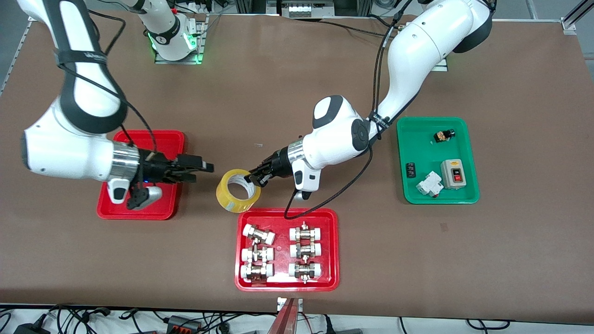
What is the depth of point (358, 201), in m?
1.080
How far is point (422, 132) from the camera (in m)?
1.163
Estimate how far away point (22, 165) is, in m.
1.124
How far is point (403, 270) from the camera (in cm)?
100.1
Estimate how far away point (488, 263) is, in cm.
101.0
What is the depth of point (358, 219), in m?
1.058
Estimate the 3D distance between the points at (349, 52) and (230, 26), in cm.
53.1
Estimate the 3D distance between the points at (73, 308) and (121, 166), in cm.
67.7
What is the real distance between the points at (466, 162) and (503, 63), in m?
0.510
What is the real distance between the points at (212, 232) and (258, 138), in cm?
38.5
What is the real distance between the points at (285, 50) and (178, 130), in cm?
54.9
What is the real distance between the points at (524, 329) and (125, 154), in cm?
123.9
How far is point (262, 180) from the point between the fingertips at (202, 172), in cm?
17.0
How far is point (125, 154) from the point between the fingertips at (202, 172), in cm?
20.7
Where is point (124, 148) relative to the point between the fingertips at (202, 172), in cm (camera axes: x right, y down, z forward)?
-11.0, -5.3, -16.9
